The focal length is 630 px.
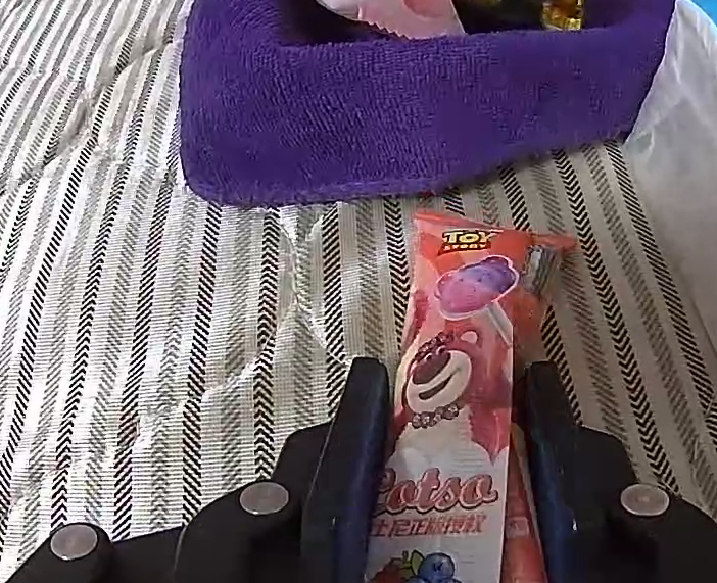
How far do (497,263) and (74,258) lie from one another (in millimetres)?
114

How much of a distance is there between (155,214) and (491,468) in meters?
0.115

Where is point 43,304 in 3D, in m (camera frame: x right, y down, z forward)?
(-0.085, 0.005, 0.153)

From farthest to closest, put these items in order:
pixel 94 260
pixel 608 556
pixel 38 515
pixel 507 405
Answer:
pixel 94 260 > pixel 38 515 > pixel 507 405 > pixel 608 556

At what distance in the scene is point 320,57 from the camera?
13.6cm

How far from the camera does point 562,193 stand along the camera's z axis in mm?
156

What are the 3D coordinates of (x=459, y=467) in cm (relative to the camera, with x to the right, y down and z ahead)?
(1.5, 2.8, 9.7)

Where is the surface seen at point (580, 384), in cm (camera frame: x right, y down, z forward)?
(4.7, 2.1, 12.9)

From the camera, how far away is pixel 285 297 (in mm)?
148

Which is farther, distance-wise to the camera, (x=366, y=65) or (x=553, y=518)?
(x=366, y=65)

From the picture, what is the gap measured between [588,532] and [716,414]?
0.217ft

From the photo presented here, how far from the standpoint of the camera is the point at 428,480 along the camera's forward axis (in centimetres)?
9.7

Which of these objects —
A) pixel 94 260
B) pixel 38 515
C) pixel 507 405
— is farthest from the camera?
pixel 94 260

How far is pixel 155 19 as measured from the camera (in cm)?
22.3

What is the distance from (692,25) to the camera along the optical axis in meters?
0.114

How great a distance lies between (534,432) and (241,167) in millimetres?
98

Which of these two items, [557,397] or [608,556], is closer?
[608,556]

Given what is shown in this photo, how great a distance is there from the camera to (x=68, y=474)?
12.8 centimetres

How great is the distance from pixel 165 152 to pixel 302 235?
5.7 centimetres

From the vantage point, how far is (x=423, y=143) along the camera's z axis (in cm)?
14.6

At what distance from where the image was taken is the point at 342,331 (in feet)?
0.465

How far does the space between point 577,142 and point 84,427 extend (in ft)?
0.468
